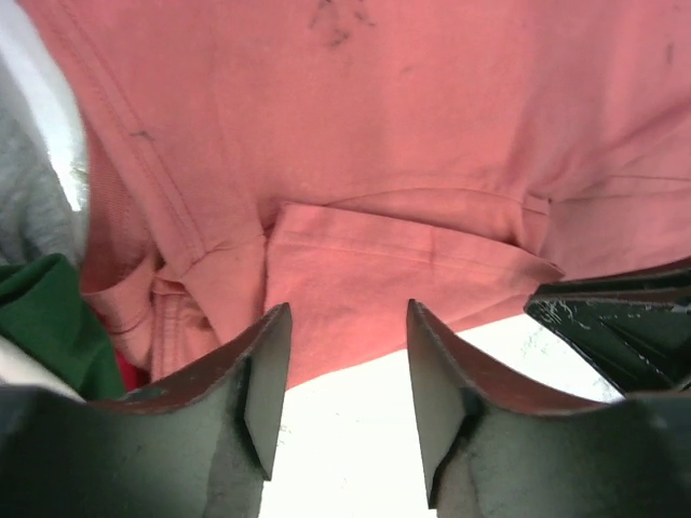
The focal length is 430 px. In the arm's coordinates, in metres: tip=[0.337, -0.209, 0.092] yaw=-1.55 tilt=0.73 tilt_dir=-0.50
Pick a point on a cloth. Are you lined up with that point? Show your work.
Cloth: at (46, 318)
Spot straight below the gripper: (293, 266)
Offset right in the image ≈ -0.094 m
Offset up in the image ≈ 0.003 m
Image right, in the arm's axes = (cos(yaw), sin(yaw)) = (cos(-1.55), sin(-1.55)) = (0.021, -1.000)
Image up, in the arm's axes = (-sin(yaw), cos(yaw)) = (1.000, 0.021)
Move = offset right × image right + offset up × image up = -0.094 × (0.021, -1.000) + 0.003 × (1.000, 0.021) = (0.001, 0.094) m
New position = tip + move = (0.337, -0.209) + (0.001, 0.094) = (0.338, -0.115) m
Length of the move = √(0.001² + 0.094²) = 0.094 m
Lined up (within 0.02 m)? 0.094 ≥ 0.02, so no
